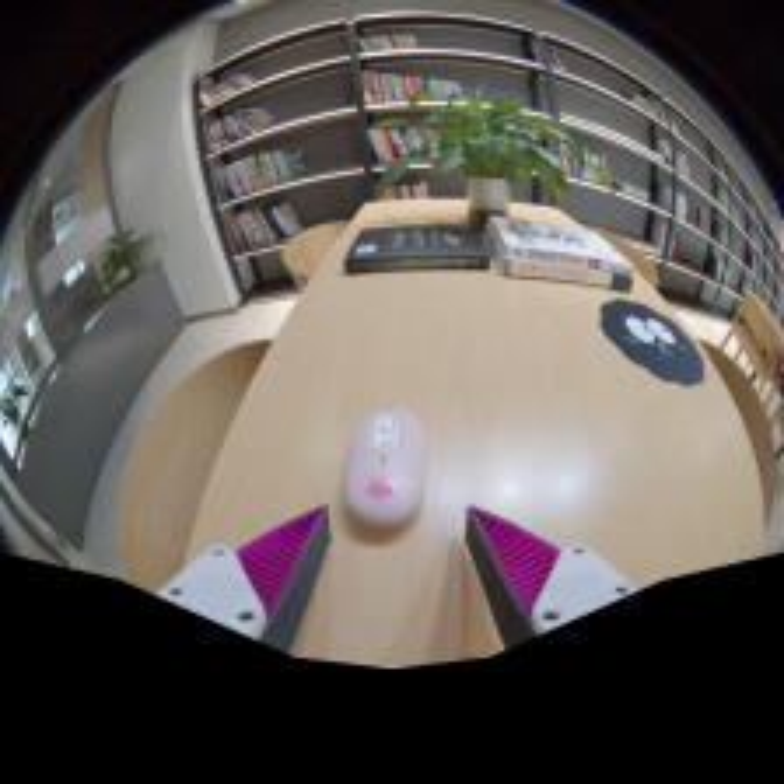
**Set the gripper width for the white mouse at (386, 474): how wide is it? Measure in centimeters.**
5.3 centimeters

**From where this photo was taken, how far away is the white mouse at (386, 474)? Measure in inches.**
8.0 inches

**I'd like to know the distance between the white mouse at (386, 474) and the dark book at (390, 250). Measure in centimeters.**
41.8 centimeters

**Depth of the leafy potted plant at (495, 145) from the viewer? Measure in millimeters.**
397 millimeters

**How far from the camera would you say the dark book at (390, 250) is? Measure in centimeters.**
49.3 centimeters

